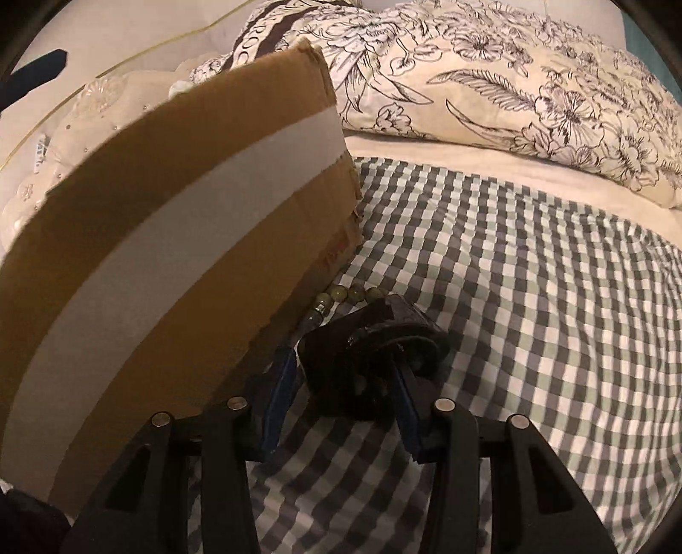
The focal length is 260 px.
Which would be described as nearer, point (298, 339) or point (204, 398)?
point (204, 398)

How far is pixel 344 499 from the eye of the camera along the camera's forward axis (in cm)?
10.0

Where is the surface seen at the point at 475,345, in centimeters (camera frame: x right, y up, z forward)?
(8.0, -3.5, 13.9)

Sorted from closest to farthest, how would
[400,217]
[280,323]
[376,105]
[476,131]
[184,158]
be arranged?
[184,158]
[280,323]
[400,217]
[476,131]
[376,105]

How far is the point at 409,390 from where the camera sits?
0.264 feet

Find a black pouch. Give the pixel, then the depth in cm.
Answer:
[371, 340], 10.6 cm

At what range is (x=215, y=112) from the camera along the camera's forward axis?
0.234 ft

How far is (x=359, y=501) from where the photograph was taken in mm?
99

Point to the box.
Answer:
(170, 213)

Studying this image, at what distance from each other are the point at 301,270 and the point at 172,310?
7.4 centimetres

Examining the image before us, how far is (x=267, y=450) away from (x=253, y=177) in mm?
98

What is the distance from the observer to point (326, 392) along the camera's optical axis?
0.380 ft

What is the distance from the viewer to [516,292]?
0.493ft

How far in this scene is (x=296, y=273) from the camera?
0.139 meters

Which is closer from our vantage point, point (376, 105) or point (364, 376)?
point (364, 376)

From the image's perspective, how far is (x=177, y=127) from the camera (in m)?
0.063

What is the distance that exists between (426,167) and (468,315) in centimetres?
18.4

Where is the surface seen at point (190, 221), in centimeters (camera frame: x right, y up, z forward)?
(-5.2, 2.3, 7.9)

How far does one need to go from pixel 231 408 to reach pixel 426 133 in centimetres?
35.2
